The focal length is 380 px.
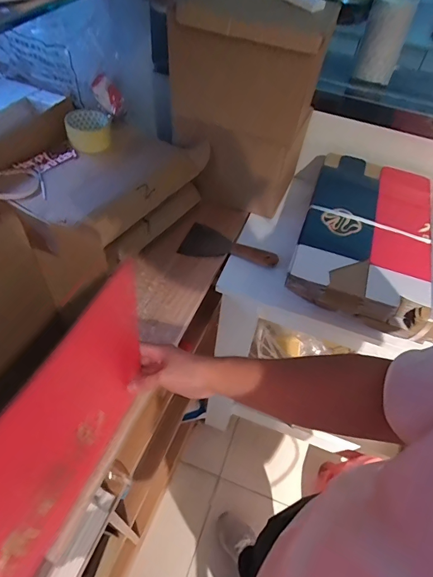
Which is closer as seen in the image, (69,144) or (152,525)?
(69,144)

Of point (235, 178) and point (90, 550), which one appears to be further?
point (235, 178)

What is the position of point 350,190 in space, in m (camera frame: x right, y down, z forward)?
(0.271, -0.199, 0.773)

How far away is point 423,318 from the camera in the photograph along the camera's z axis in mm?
593

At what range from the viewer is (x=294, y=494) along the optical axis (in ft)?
4.125

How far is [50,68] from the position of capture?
707 mm

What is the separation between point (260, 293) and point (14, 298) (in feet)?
1.439

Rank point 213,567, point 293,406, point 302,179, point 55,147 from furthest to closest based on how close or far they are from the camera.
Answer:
point 213,567
point 302,179
point 55,147
point 293,406

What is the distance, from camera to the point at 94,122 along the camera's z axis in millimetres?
763

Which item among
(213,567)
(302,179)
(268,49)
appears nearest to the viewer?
(268,49)

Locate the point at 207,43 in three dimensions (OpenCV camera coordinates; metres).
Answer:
(-0.014, -0.380, 0.590)

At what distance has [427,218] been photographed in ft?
2.387

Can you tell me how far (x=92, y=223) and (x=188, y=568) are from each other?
3.409 ft

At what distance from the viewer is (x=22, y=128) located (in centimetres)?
69.1

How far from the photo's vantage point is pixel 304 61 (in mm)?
575

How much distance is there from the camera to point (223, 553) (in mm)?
1119

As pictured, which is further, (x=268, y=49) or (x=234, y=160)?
(x=234, y=160)

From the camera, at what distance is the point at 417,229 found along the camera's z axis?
0.722 meters

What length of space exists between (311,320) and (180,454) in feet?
2.582

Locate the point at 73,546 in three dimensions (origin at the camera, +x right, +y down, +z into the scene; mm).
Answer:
(-209, 379, 559)

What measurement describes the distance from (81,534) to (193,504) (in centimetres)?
69.8

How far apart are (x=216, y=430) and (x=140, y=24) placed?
3.812 feet

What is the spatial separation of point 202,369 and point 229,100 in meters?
0.459
